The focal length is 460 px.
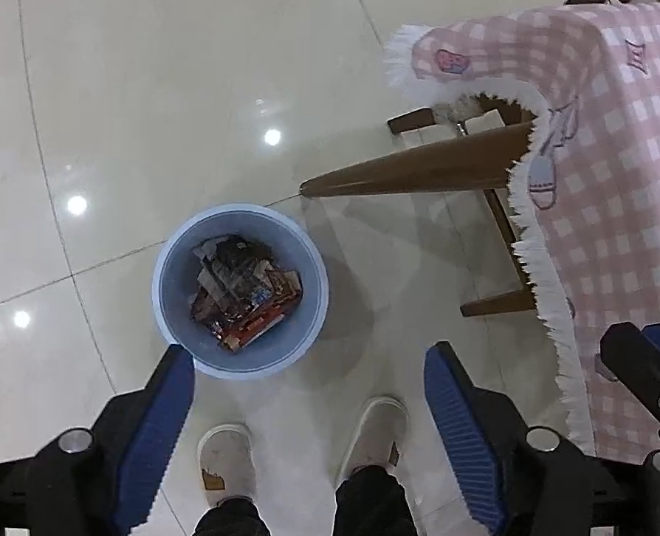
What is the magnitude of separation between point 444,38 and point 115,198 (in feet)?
2.331

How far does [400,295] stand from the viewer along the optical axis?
0.933 metres

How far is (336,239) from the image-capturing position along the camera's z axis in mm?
905

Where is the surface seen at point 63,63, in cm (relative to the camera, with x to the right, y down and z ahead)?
(-56.8, -42.9, 78.1)

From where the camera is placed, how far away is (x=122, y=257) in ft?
2.660

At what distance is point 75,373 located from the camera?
2.567 ft

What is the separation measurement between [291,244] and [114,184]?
405 mm

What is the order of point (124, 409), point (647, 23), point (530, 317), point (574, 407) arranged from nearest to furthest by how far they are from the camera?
point (124, 409), point (647, 23), point (574, 407), point (530, 317)

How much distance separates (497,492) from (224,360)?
0.627 metres

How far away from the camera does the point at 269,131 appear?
2.892 feet

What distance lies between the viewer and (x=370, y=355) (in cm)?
91.6

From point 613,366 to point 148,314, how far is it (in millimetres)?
815

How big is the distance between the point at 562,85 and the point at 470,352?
78.8 cm

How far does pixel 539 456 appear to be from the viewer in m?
0.075

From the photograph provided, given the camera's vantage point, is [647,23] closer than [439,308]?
Yes

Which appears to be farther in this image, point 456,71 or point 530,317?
point 530,317

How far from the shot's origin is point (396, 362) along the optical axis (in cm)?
92.8

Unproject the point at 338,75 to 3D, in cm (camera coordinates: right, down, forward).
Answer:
(2.1, -41.1, 91.8)

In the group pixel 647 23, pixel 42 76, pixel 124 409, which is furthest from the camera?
pixel 42 76

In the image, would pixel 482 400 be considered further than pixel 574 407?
No

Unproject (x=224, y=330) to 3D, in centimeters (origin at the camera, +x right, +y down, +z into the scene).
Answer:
(-18.3, 11.0, 77.5)

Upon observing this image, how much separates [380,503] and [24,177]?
0.911m

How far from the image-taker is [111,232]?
806mm
